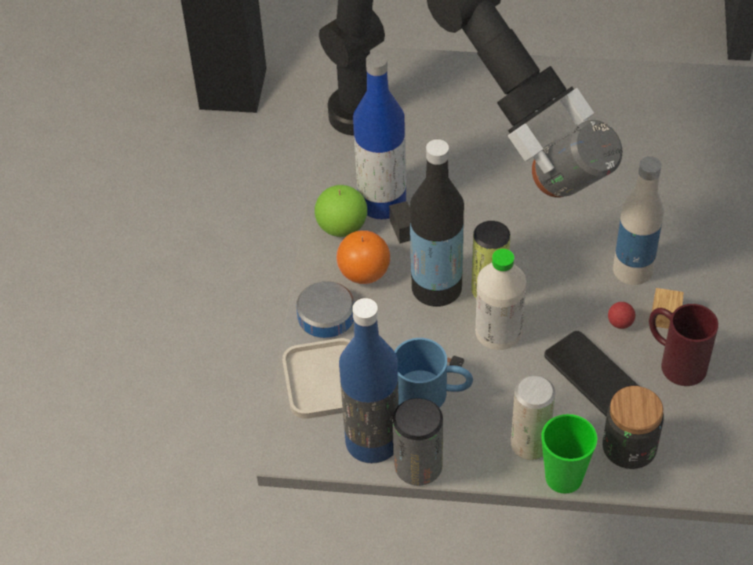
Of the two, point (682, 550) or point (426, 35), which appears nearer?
point (682, 550)

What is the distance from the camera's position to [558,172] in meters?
2.031

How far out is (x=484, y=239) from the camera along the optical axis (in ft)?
7.006

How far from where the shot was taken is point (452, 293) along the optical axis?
87.36 inches

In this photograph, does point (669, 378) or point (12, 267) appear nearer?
point (669, 378)

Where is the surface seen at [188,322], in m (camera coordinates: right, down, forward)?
(-0.400, 0.086, 3.211)

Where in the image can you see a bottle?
(369,388)

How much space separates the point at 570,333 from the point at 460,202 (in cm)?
26.3

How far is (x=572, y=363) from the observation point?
2.152 meters

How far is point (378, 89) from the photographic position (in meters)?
2.153

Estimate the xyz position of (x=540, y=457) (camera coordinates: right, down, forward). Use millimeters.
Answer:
(223, 239, 2060)

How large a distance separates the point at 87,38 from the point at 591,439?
7.250ft

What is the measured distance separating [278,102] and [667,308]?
5.428 ft

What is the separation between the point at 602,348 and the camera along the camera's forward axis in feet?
7.141

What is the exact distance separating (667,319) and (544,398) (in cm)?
30.9

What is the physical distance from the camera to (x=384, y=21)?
3780 millimetres

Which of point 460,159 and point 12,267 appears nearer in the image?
point 460,159

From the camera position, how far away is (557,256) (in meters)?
2.285
